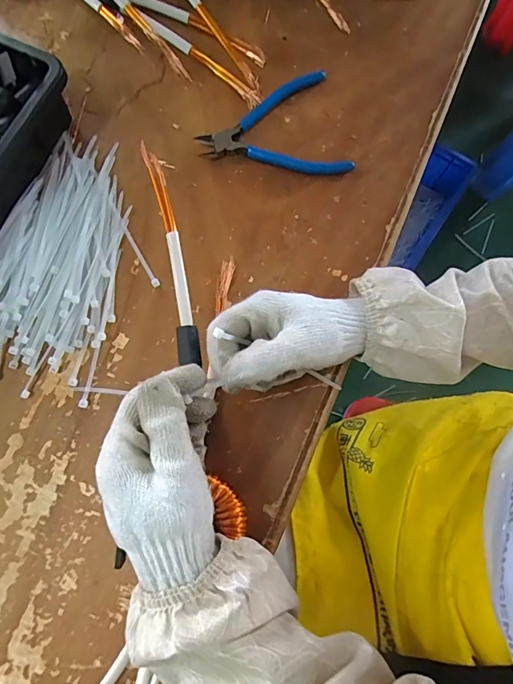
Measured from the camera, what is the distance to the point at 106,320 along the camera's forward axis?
1.266 feet

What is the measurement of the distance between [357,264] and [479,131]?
128.3 centimetres

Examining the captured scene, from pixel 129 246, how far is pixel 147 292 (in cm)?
4.8

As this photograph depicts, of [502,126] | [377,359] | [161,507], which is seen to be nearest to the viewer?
[161,507]

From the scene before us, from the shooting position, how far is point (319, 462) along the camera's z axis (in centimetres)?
50.0

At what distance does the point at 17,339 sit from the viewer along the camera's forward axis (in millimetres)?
377

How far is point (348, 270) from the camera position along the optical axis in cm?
39.9

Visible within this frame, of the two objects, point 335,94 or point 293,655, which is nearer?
point 293,655

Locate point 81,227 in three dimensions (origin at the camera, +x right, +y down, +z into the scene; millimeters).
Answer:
(-164, -107, 402)

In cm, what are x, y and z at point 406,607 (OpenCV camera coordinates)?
(13.9, 24.7, 40.1)

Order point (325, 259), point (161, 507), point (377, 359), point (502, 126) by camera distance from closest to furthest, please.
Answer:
point (161, 507) → point (377, 359) → point (325, 259) → point (502, 126)

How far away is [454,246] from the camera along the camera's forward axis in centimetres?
119.7

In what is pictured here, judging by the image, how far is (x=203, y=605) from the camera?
0.241 meters

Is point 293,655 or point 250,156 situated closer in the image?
point 293,655

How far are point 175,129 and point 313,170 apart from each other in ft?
0.475

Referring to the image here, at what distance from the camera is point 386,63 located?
17.50 inches

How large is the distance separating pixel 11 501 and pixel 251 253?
0.296m

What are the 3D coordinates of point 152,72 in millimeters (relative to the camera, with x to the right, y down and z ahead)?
(-105, -272, 435)

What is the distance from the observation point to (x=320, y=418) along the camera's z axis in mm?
391

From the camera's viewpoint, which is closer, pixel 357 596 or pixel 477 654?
pixel 477 654

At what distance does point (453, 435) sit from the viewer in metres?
0.465

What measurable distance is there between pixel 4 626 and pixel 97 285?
28.3 cm

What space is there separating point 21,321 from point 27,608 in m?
0.232
